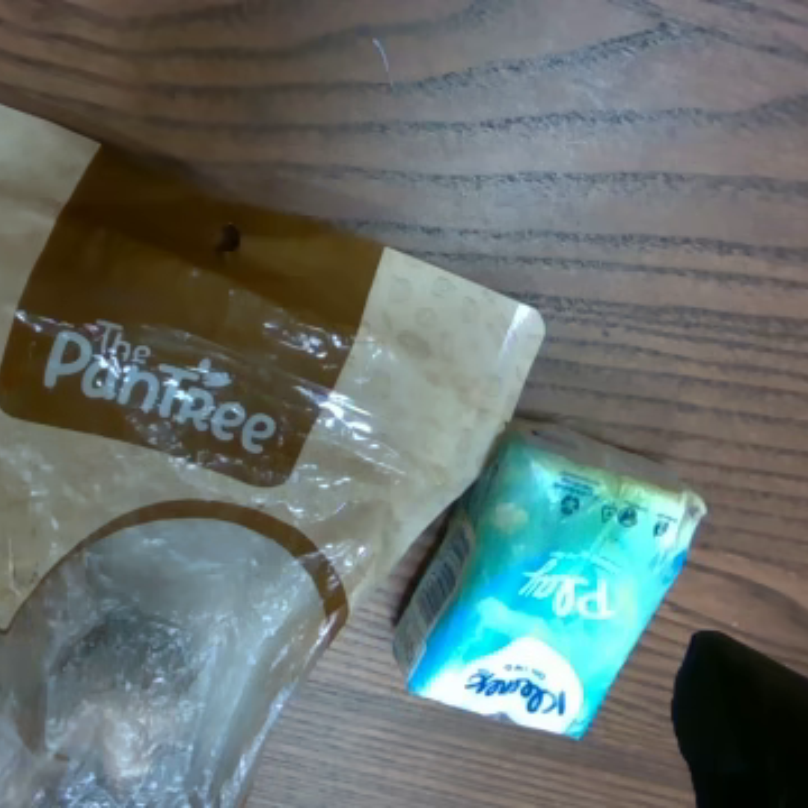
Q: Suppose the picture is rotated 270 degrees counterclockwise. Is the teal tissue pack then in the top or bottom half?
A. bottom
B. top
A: A.
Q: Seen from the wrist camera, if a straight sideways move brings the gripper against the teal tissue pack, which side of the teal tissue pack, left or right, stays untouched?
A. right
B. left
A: A.
